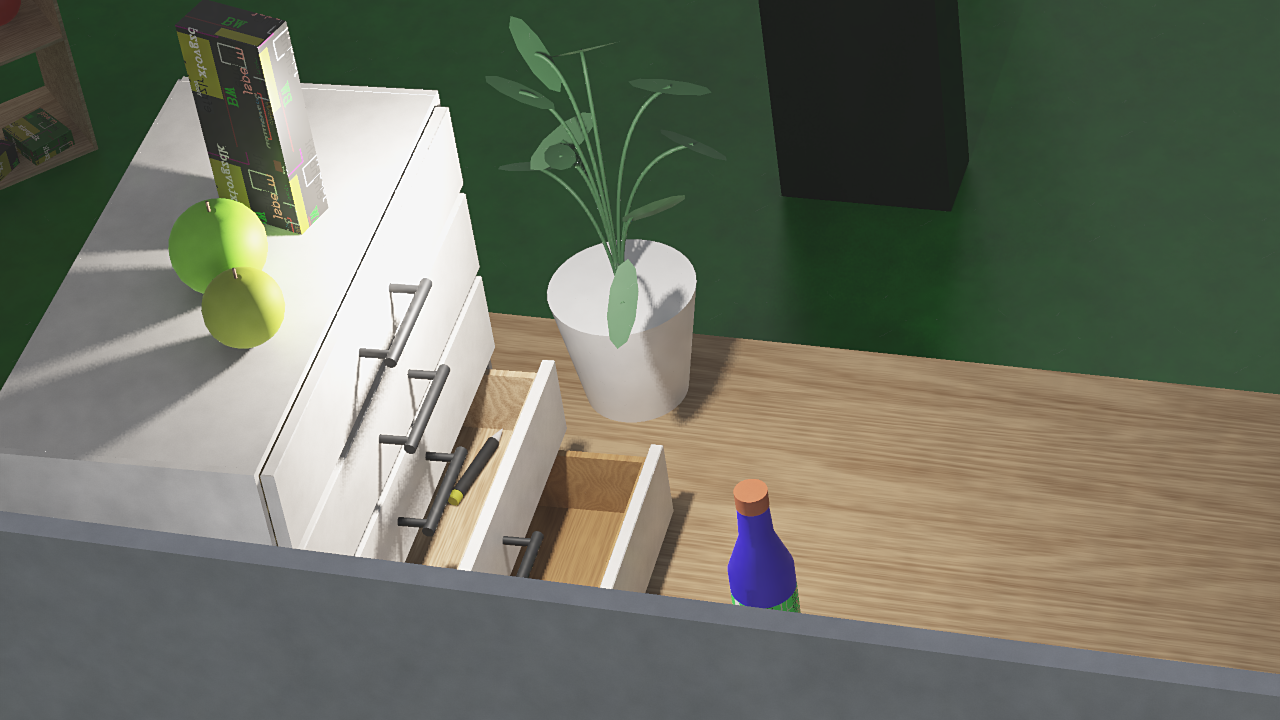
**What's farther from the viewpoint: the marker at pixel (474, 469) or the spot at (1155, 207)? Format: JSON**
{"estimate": "spot at (1155, 207)"}

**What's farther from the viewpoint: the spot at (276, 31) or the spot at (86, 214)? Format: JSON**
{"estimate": "spot at (86, 214)"}

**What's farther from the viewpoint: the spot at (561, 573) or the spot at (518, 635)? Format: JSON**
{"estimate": "spot at (561, 573)"}

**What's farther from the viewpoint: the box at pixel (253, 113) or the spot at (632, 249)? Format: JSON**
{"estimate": "spot at (632, 249)"}

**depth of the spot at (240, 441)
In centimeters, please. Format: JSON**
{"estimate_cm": 272}

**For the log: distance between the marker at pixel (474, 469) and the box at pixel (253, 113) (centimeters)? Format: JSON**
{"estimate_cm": 52}

